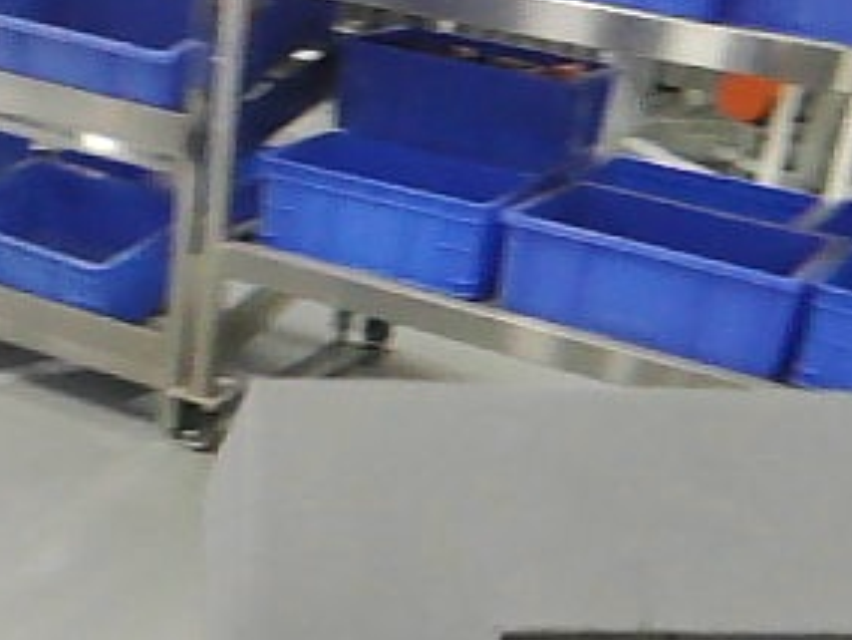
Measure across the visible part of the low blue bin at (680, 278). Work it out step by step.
True size ≈ 46.9 cm
Endpoints: (505, 231), (800, 310)
Apparent size = √((800 − 505)² + (310 − 231)²) = 305 px
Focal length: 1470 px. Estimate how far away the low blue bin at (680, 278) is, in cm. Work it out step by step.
Distance = focal length × true size ÷ apparent size = 1470 × 46.9 ÷ 305 = 226.0 cm
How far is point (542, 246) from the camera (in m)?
2.338
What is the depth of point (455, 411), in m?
0.116
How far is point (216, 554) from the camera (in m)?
0.142
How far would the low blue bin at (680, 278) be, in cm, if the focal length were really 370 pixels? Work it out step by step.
Distance = focal length × true size ÷ apparent size = 370 × 46.9 ÷ 305 = 56.9 cm
